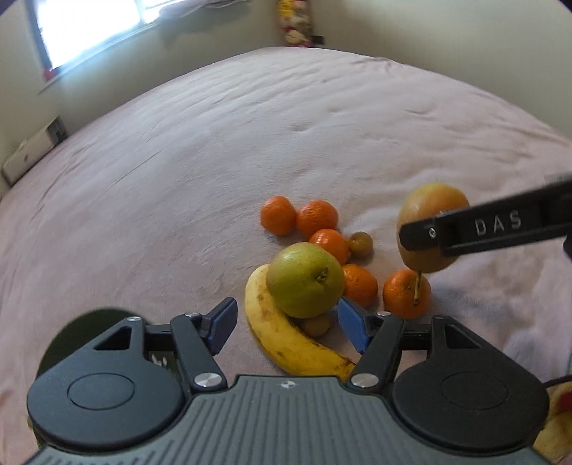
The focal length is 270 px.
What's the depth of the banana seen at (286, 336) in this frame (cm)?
About 21.1 cm.
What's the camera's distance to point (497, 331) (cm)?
I'd say 19.2 cm.
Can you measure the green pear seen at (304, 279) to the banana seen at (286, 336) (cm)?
That's roughly 5.5 cm.
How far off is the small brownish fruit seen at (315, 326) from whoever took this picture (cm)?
Roughly 22.3 cm.
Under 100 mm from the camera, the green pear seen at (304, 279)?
no
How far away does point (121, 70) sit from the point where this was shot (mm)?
Roughly 1423 mm.
